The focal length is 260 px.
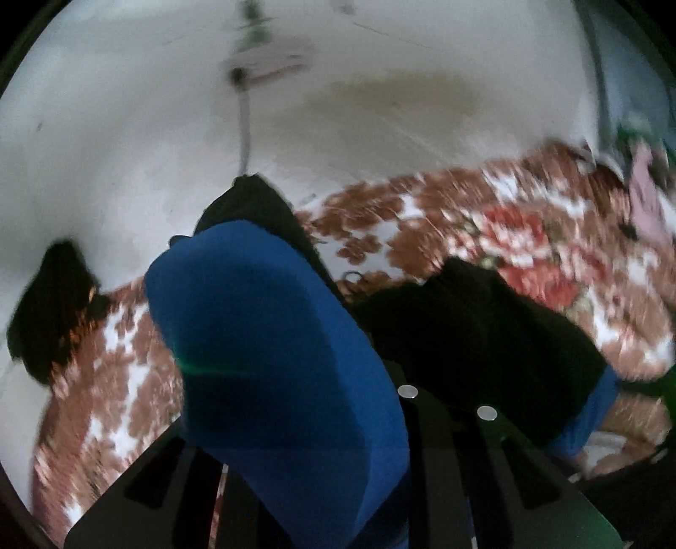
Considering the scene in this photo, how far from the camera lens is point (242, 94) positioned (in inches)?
17.11

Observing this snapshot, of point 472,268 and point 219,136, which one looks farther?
point 219,136

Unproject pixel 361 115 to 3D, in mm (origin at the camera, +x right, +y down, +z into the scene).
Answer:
(44, -375, 508)

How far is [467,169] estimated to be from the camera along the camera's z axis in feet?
1.753

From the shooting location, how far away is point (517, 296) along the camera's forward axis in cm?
27.4

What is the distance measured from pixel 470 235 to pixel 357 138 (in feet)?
1.092

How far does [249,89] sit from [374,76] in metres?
0.282

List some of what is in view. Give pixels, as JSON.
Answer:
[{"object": "wall", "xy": [127, 106]}]

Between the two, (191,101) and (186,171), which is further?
(186,171)

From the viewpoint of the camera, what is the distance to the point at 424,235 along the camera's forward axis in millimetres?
490

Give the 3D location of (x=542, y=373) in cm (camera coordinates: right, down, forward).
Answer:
(20.7, 9.8, 19.5)

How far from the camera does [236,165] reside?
533 millimetres

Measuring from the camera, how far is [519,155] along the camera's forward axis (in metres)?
0.575

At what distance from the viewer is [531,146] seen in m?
0.568

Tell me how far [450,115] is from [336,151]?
31.2 centimetres

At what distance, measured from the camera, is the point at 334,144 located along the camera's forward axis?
543 mm

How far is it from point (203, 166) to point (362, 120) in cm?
39.0

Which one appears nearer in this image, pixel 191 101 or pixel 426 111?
pixel 191 101
